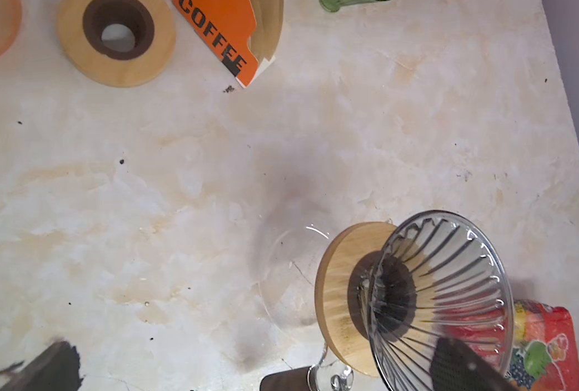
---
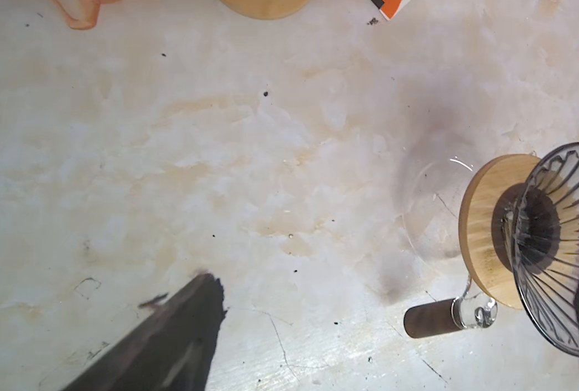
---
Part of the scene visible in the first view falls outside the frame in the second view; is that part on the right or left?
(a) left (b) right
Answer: b
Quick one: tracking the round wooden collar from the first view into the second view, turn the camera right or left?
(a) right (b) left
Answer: a
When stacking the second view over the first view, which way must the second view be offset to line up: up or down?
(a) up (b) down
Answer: b
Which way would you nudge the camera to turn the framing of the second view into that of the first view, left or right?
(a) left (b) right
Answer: b
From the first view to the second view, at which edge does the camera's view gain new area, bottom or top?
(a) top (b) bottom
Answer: b
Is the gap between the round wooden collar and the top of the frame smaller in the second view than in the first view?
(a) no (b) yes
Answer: b
